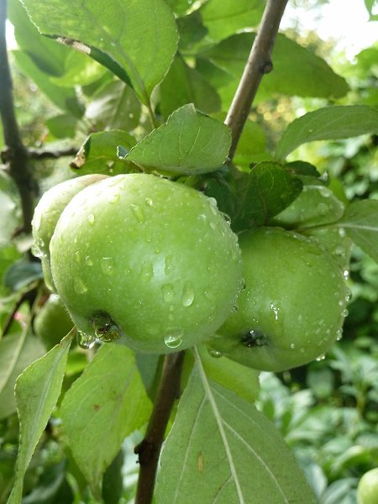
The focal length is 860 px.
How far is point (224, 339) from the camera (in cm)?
34.0
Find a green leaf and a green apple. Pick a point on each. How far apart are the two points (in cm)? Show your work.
Green leaf: at (38, 405), depth ≈ 32.6 cm
Green apple: at (146, 263), depth ≈ 27.7 cm
Difference in the image plane ≈ 7.0 cm
Depth difference = 32.6 - 27.7 = 4.9 cm
Distance = √(difference in the image plane² + depth difference²) = √(7.0² + 4.9²) = 8.5 cm
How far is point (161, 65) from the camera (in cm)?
35.9
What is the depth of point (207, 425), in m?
0.35
